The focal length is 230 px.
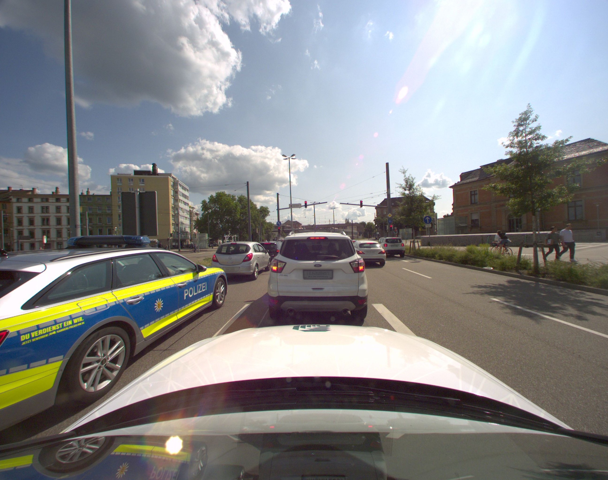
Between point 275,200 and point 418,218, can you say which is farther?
point 275,200

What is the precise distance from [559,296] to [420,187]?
14860 millimetres

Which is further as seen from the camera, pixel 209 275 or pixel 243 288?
pixel 243 288

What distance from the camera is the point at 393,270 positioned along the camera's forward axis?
10798 millimetres

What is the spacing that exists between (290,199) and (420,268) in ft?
86.9

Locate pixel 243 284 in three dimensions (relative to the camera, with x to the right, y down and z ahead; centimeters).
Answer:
(-222, 156, 777)

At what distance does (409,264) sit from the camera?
12.8 meters

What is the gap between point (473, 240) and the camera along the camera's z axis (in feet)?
84.5

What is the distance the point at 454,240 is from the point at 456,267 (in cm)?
1992

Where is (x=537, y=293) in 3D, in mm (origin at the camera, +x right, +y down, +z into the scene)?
(6093, 1433, 6048)

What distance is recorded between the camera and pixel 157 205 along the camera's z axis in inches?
325

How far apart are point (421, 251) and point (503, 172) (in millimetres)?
9158

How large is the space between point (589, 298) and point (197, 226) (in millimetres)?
83803

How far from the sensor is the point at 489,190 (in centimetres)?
963

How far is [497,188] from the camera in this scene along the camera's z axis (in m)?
9.25

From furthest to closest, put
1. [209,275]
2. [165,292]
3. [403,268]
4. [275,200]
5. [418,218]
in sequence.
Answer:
[275,200]
[418,218]
[403,268]
[209,275]
[165,292]

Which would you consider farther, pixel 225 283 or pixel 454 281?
pixel 454 281

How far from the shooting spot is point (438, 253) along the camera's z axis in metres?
15.0

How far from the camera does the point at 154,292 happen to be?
3007mm

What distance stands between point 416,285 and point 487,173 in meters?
5.95

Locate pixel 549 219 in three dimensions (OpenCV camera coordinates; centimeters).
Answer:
(3499, -277, 3295)

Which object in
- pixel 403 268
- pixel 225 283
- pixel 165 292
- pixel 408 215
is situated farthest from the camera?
pixel 408 215

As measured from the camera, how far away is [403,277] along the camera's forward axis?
29.6 feet
